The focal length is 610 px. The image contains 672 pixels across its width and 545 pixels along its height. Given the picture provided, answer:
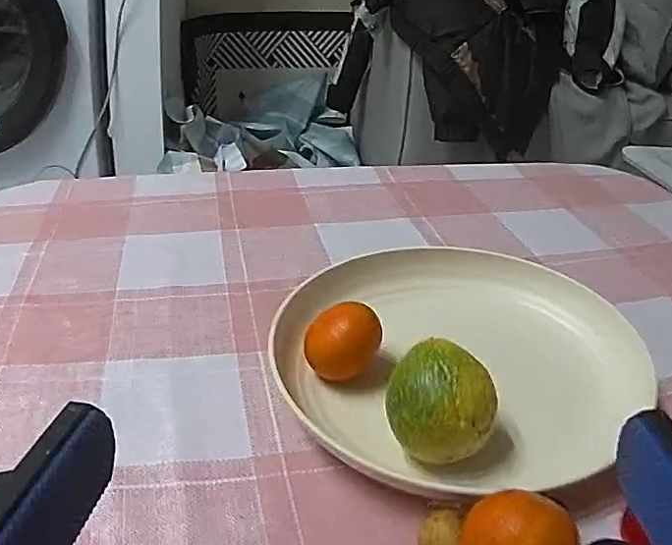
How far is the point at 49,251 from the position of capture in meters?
0.440

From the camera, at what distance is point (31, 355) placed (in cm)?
33.3

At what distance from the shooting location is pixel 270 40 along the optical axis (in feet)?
6.302

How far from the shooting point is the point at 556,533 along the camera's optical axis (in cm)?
22.1

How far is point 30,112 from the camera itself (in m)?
1.450

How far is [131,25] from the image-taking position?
1410 millimetres

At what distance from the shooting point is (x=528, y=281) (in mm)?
423

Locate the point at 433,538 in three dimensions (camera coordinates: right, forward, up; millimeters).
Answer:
(43, 252, -121)

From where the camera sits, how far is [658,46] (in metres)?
1.659

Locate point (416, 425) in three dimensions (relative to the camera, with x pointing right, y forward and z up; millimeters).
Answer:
(37, 274, -72)

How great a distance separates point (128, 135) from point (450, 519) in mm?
1521

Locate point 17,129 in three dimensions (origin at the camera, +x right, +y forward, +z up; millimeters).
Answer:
(-879, 1460, 379)

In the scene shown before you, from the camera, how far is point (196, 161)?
156.0 cm
